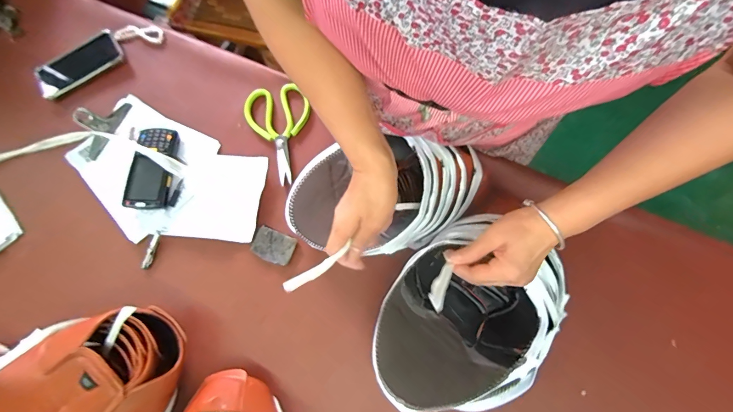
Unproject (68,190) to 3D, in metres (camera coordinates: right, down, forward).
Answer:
(-0.543, -0.029, 0.645)

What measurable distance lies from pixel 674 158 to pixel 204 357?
0.638 m

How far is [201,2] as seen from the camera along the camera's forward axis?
979 mm

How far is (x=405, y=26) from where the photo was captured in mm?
221

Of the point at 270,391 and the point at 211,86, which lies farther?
the point at 211,86

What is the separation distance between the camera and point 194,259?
57.9cm

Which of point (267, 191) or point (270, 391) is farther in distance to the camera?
point (267, 191)

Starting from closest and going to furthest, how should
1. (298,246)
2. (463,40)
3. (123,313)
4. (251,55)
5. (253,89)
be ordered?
(463,40), (123,313), (298,246), (253,89), (251,55)

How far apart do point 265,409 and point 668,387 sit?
1.951ft

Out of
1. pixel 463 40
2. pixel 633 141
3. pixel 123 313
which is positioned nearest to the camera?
pixel 463 40

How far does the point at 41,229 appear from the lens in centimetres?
62.5

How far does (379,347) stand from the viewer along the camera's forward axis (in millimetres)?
478

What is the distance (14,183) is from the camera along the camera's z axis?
2.014ft

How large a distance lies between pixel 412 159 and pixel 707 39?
0.410 metres

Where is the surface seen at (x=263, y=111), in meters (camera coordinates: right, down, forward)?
(-0.190, -0.174, 0.650)

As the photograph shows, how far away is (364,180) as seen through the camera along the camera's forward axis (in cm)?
39.6

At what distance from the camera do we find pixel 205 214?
1.949 ft

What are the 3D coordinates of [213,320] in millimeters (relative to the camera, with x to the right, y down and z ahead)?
(-240, 180, 554)

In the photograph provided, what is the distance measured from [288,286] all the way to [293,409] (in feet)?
0.630

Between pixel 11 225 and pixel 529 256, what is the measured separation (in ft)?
2.661

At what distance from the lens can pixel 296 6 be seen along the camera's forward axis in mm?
336

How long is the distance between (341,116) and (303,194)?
0.207m
